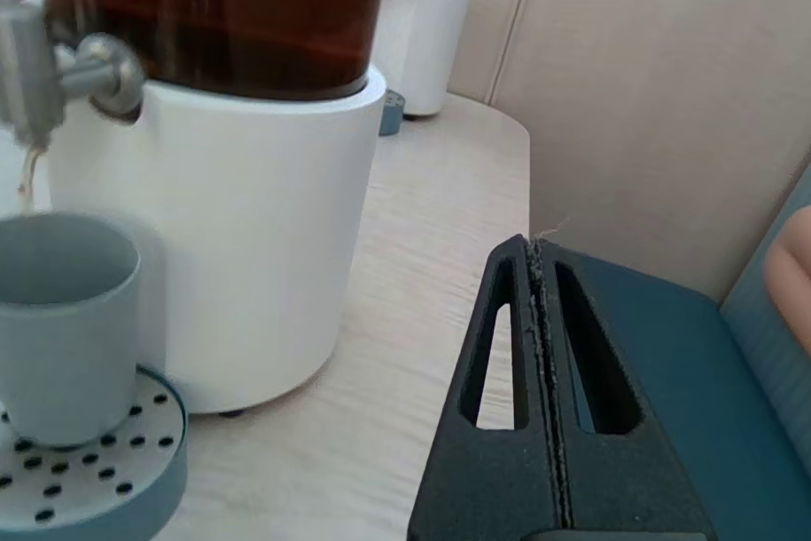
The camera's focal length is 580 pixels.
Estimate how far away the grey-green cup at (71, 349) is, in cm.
30.8
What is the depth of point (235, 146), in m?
0.297
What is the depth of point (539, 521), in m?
0.066
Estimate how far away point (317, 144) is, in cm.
32.3
